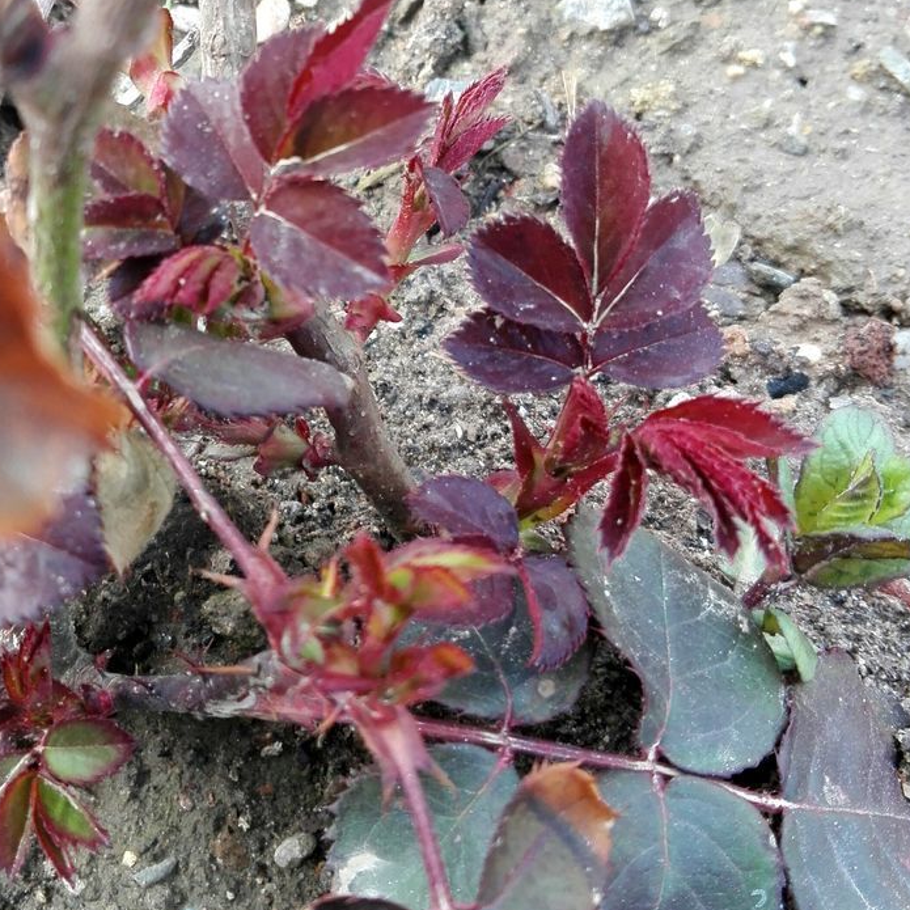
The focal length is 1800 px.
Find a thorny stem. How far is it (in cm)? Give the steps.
Location: (601, 760)
Edges: (417, 723), (872, 813)
Span in pixels = √((872 - 417)² + (813 - 723)²) = 464 px
Actual span ≈ 7.8 cm
Depth = focal length · actual span / span in pixels = 1800 · 7.8 / 464 = 30.3 cm
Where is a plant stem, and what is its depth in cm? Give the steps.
Location: (190, 482)
Edges: (84, 321), (278, 602)
Span in pixels = √((278 - 84)² + (602 - 321)²) = 341 px
Actual span ≈ 5.0 cm
Depth = focal length · actual span / span in pixels = 1800 · 5.0 / 341 = 26.4 cm
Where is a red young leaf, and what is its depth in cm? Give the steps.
Location: (596, 275)
Edges: (519, 389), (647, 161)
Span in pixels = √((647 - 519)² + (389 - 161)²) = 261 px
Actual span ≈ 4.4 cm
Depth = focal length · actual span / span in pixels = 1800 · 4.4 / 261 = 30.3 cm
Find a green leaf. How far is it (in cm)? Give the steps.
Location: (685, 652)
Edges: (588, 508), (758, 760)
Span in pixels = √((758 - 588)² + (760 - 508)²) = 304 px
Actual span ≈ 5.3 cm
Depth = focal length · actual span / span in pixels = 1800 · 5.3 / 304 = 31.4 cm
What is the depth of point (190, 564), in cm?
36.2
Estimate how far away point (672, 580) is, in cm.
32.0
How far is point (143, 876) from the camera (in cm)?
33.5
